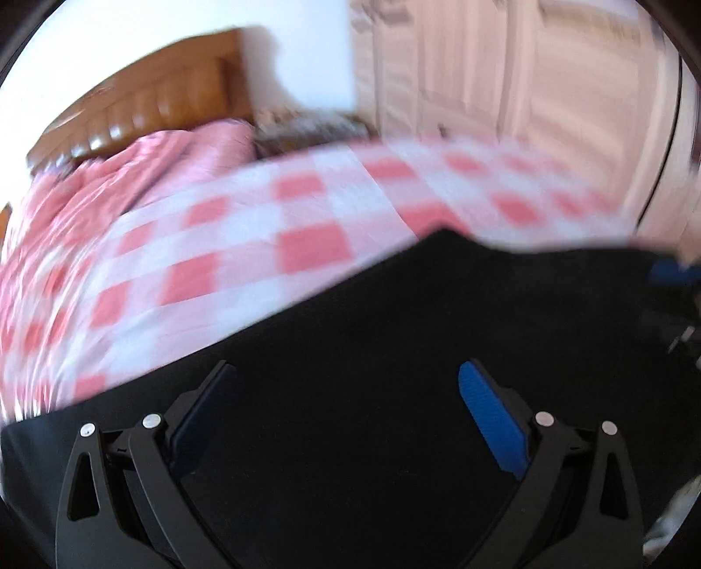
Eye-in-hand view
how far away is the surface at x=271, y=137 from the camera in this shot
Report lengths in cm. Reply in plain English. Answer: Around 110.0 cm.
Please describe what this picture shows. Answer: A gripper with two dark fingers, one bearing a blue pad, is positioned before a large piece of black fabric, behind which are a bed with a red-and-white checked cover, a brown headboard and pale wooden cabinetry.
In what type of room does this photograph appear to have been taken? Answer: A bedroom
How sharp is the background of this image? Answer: Somewhat blurred
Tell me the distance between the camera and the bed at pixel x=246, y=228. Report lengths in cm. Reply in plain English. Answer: Roughly 24.5 cm.
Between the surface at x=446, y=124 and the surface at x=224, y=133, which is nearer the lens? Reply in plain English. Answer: It looks like the surface at x=446, y=124 is nearer.
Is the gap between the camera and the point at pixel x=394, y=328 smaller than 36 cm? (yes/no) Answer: Yes.
